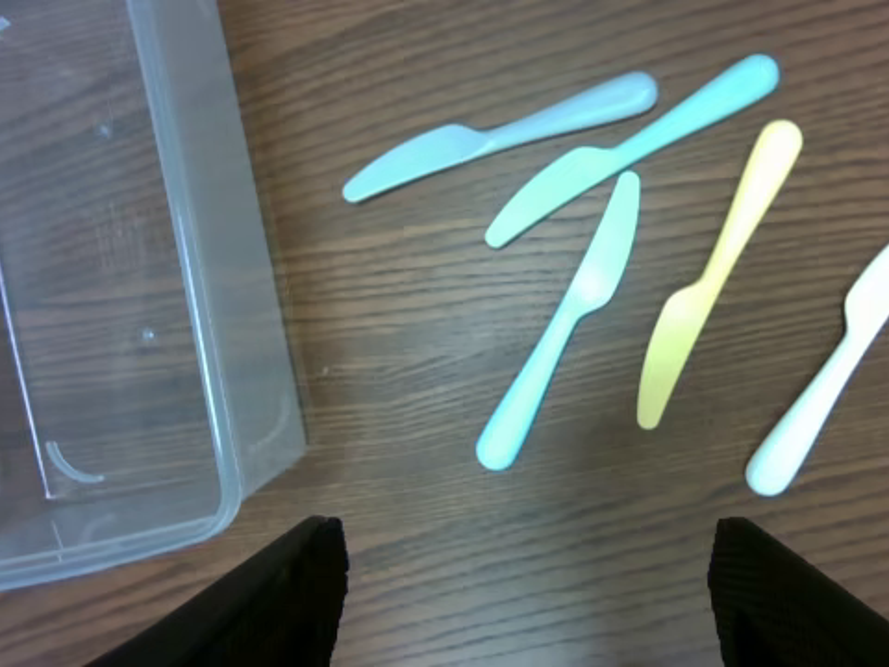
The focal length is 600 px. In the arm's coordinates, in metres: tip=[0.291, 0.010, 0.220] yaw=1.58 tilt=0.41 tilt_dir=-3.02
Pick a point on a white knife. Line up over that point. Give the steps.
White knife: at (886, 278)
Where the gripper would land: (539, 387)
Gap right in the picture ≈ 0.178 m
Gap up in the picture ≈ 0.058 m
Picture right, in the arm's axes = (cos(yaw), sin(yaw)) = (cos(1.58), sin(1.58)) = (-0.009, 1.000)
Picture up, in the arm's axes = (-sin(yaw), cos(yaw)) = (-1.000, -0.009)
Move = gap right * picture right + gap up * picture up = 0.178 * (-0.009, 1.000) + 0.058 * (-1.000, -0.009) = (-0.060, 0.177) m
Goal = tip + move = (0.291, 0.010) + (-0.060, 0.177) = (0.231, 0.187) m
Length of the move = sqrt((-0.060)^2 + 0.177^2) = 0.187 m
Lined up to begin with (within 0.02 m)? 0.187 >= 0.02, so no
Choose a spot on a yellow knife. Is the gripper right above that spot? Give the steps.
Yellow knife: at (778, 141)
Where the gripper would land: (539, 387)
Gap right in the picture ≈ 0.122 m
Gap up in the picture ≈ 0.128 m
Picture right, in the arm's axes = (cos(yaw), sin(yaw)) = (cos(1.58), sin(1.58)) = (-0.009, 1.000)
Picture up, in the arm's axes = (-sin(yaw), cos(yaw)) = (-1.000, -0.009)
Move = gap right * picture right + gap up * picture up = 0.122 * (-0.009, 1.000) + 0.128 * (-1.000, -0.009) = (-0.129, 0.121) m
Goal = tip + move = (0.291, 0.010) + (-0.129, 0.121) = (0.162, 0.131) m
Length of the move = sqrt((-0.129)^2 + 0.121^2) = 0.177 m
Lined up (within 0.02 m)? 0.177 >= 0.02, so no
